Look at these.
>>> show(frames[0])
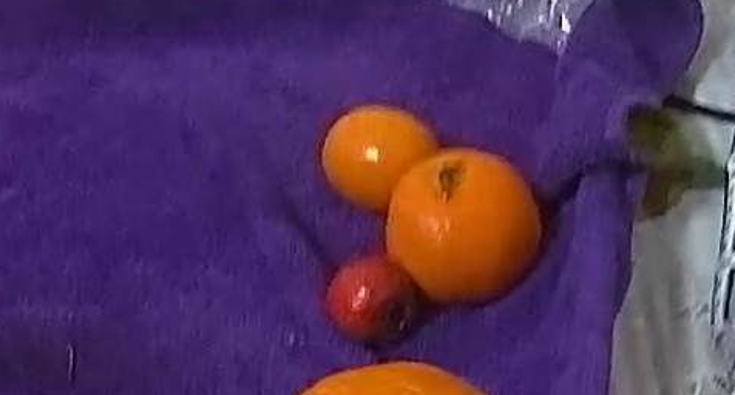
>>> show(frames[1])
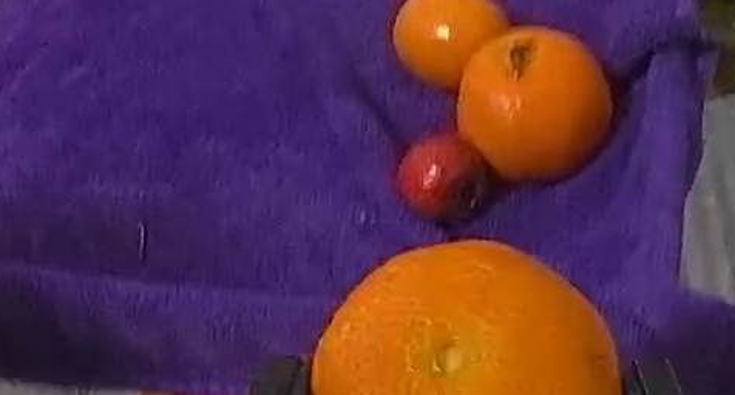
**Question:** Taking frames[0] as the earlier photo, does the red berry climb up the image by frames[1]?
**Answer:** yes

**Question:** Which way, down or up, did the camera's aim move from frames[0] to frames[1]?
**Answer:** down

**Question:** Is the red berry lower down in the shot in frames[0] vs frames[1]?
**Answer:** yes

